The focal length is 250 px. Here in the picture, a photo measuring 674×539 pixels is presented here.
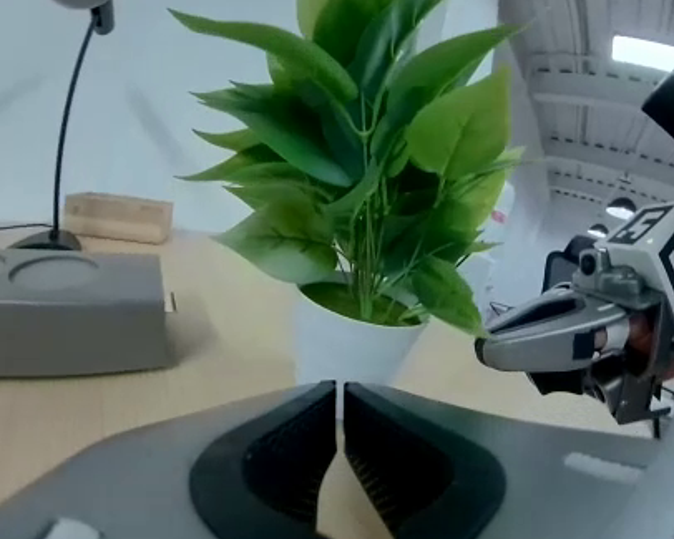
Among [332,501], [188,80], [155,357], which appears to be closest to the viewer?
[332,501]

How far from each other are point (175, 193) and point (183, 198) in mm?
26

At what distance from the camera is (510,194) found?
1291mm

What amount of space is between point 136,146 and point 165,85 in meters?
0.169

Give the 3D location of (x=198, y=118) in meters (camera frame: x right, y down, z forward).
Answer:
(-0.361, -0.396, 0.547)

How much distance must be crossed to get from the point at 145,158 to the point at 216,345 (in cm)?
57.6

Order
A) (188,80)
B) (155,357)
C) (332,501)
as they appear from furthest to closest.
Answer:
1. (188,80)
2. (155,357)
3. (332,501)

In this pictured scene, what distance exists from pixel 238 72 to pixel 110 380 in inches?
29.72

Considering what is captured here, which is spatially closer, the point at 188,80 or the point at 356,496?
the point at 356,496

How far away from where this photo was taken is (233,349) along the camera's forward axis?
0.774 feet

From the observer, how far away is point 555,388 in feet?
0.370

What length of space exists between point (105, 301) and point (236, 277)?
27.0 cm

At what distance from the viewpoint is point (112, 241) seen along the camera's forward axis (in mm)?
425

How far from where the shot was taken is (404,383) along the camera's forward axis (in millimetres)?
250

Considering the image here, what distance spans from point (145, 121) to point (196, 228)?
31.2 cm

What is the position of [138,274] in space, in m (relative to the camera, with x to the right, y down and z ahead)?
(-0.175, 0.005, 0.188)

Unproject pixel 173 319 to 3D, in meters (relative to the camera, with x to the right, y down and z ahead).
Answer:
(-0.185, 0.057, 0.252)

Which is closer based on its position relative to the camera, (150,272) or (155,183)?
(150,272)

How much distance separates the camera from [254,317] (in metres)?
0.305

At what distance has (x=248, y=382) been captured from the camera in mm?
199

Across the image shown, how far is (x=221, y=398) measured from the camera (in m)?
0.174

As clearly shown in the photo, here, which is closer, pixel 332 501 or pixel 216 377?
pixel 332 501

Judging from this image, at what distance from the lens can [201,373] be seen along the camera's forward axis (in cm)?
19.2
